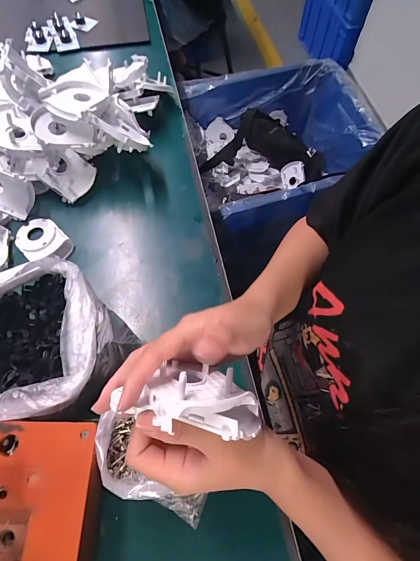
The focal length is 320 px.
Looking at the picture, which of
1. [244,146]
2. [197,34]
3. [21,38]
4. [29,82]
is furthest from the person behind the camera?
[197,34]

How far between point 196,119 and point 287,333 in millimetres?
709

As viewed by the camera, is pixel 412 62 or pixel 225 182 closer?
pixel 225 182

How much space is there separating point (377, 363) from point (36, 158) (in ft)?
1.58

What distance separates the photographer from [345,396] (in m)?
0.26

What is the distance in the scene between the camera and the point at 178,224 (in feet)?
1.57

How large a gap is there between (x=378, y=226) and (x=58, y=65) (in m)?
0.68

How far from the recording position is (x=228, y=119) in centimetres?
89.6

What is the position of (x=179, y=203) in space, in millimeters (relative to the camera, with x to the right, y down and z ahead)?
(-47, -119, 492)

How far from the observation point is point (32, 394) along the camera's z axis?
1.032ft

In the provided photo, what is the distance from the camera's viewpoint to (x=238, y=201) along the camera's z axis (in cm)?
66.4

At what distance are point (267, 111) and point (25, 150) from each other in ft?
2.26

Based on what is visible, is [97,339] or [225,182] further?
[225,182]

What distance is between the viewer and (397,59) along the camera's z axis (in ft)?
4.04

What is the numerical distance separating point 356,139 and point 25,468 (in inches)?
34.52

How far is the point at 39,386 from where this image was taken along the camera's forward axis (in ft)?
1.04

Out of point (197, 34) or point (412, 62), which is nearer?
point (197, 34)

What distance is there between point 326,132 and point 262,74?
233mm

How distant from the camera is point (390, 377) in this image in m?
0.23

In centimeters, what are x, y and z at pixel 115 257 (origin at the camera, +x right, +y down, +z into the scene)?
(-13.4, -3.2, 44.6)

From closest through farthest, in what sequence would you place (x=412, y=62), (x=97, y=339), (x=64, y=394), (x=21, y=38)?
(x=64, y=394), (x=97, y=339), (x=21, y=38), (x=412, y=62)

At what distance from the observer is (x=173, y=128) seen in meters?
0.55

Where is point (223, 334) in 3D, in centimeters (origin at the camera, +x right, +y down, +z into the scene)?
(0.9, 3.5, 20.7)
